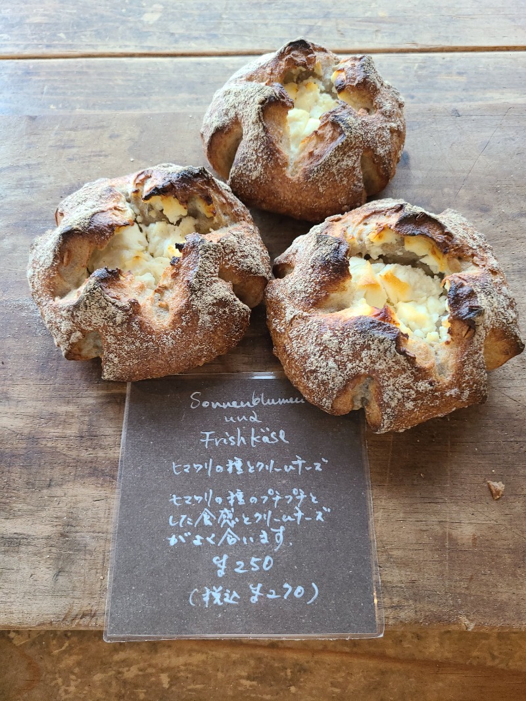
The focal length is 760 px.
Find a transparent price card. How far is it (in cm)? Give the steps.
Pixel: (241, 516)
Endpoints: (127, 390), (361, 636)
Apparent span = √((361 − 127)² + (636 − 390)²) = 340 px
Actual span ≈ 14.0 cm
Depth = focal length × actual span / apparent span = 760 × 14.0 / 340 = 31.3 cm
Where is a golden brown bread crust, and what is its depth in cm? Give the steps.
Pixel: (179, 291)
Endpoints: (37, 300), (265, 252)
Apparent span = √((265 − 37)² + (300 − 252)²) = 233 px
Actual span ≈ 9.8 cm
Depth = focal length × actual span / apparent span = 760 × 9.8 / 233 = 32.0 cm
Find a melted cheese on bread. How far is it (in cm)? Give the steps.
Pixel: (146, 244)
Endpoints: (89, 273), (191, 216)
Apparent span = √((191 − 89)² + (273 − 216)²) = 117 px
Actual span ≈ 5.0 cm
Depth = focal length × actual span / apparent span = 760 × 5.0 / 117 = 32.5 cm
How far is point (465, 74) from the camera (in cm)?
42.0
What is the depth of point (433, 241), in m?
0.314
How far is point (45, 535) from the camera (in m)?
0.318
